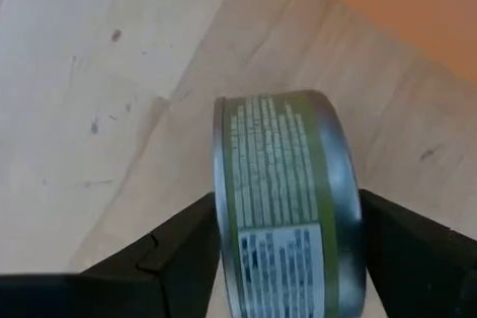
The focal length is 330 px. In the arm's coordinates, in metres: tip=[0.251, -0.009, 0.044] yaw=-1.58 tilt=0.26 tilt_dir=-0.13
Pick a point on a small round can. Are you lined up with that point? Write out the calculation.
Small round can: pixel (283, 211)
Going straight down, the gripper lands at: (286, 201)
Gap right in the image ≈ -0.004 m
Gap up in the image ≈ 0.006 m (measured parallel to the ground, though from here the point appears below the landing spot)
Image right, in the arm's axes = (cos(yaw), sin(yaw)) = (cos(-1.58), sin(-1.58)) = (-0.009, -1.000)
Image up, in the arm's axes = (-sin(yaw), cos(yaw)) = (1.000, -0.009)
Move = gap right × image right + gap up × image up = -0.004 × (-0.009, -1.000) + 0.006 × (1.000, -0.009) = (0.006, 0.004) m
Target = tip + move = (0.251, -0.009) + (0.006, 0.004) = (0.257, -0.005) m
Length of the move = √(0.006² + 0.004²) = 0.007 m
Lined up (within 0.02 m)? 0.007 < 0.02, so yes
